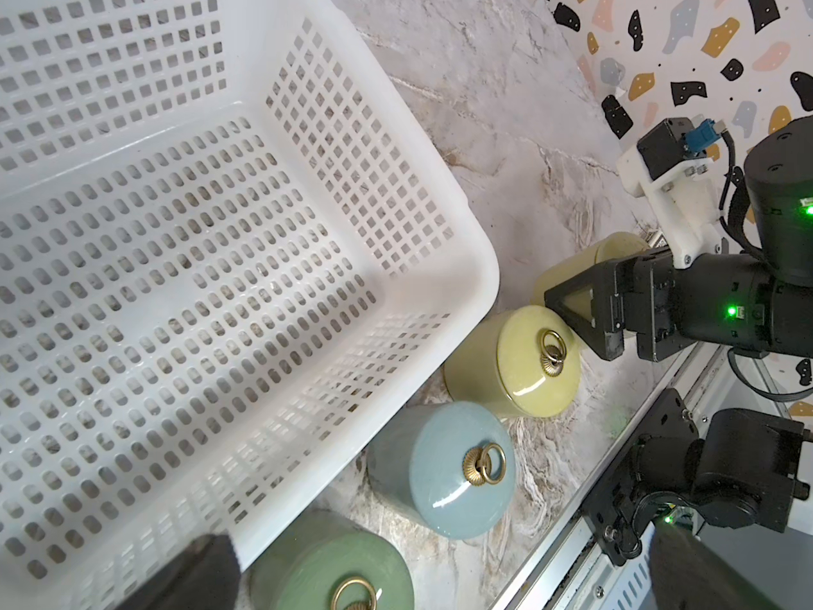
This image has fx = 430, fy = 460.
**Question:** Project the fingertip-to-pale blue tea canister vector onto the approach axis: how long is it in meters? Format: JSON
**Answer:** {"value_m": 0.135}

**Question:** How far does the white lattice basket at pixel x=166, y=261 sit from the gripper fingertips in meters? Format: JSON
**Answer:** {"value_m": 0.278}

